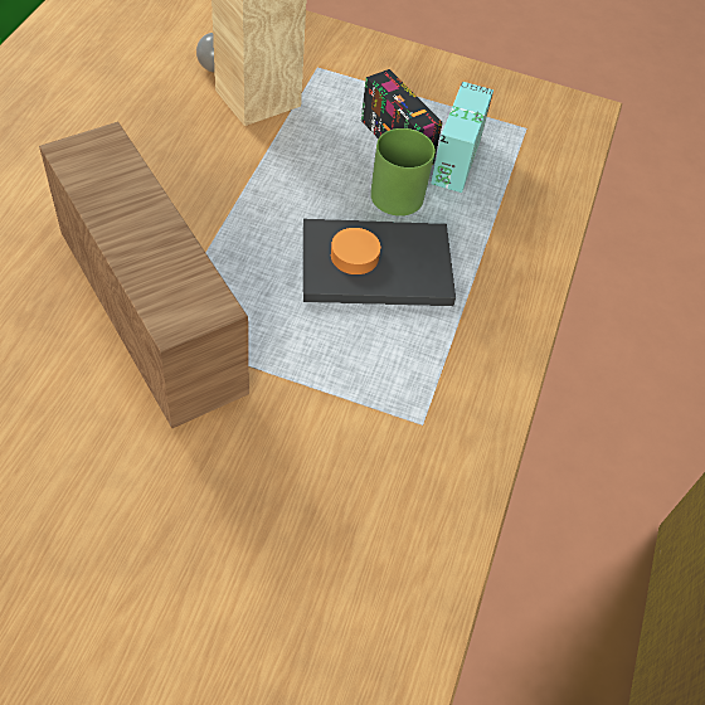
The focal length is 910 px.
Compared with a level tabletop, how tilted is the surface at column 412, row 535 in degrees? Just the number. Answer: 0
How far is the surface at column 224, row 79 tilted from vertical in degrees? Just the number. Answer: 0
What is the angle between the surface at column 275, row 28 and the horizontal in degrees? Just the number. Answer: 90
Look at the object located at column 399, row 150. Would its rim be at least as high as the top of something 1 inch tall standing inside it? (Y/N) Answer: Y.
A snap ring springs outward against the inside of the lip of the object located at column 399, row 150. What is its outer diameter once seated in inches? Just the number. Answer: 2
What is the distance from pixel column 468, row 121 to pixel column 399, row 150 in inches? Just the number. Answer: 3
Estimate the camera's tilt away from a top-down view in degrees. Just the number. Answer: 36
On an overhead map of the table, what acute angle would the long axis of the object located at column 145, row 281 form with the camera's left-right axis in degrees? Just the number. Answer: 59
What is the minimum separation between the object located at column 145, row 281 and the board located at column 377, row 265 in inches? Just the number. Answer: 3
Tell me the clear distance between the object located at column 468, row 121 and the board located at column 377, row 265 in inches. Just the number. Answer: 2
